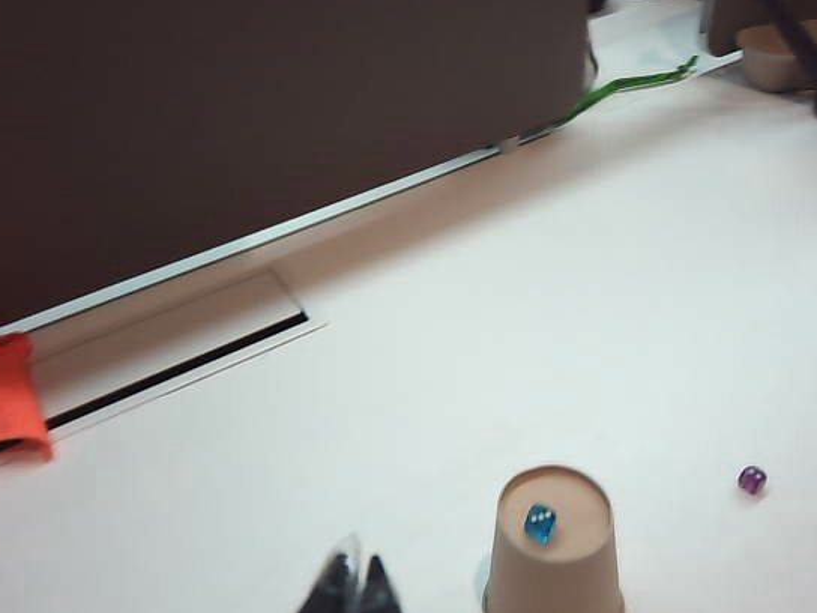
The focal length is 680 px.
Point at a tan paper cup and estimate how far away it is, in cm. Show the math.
Location: (553, 600)
Edges: (491, 567), (616, 567)
Apparent size = 616 − 491 = 125 px
Real size ≈ 5.9 cm
Distance from the camera = focal length × real size ÷ apparent size = 680 × 5.9 ÷ 125 = 32.1 cm
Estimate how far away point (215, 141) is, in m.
0.589
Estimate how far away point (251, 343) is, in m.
0.570
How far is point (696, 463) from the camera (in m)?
0.439
